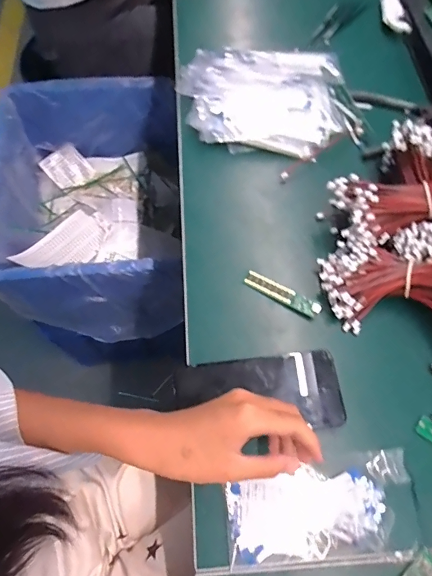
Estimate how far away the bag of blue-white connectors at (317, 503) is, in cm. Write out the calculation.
Edges: (227, 505), (410, 481)
Real size ≈ 15.4 cm
Apparent size = √((410 − 227)² + (505 − 481)²) = 185 px
Focal length ≈ 390 px
Depth = focal length × real size / apparent size = 390 × 15.4 / 185 = 32.5 cm
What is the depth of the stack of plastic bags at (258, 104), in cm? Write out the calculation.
Edges: (177, 92), (351, 99)
Real size ≈ 23.1 cm
Apparent size = √((351 − 177)² + (99 − 92)²) = 174 px
Depth = focal length × real size / apparent size = 390 × 23.1 / 174 = 51.8 cm
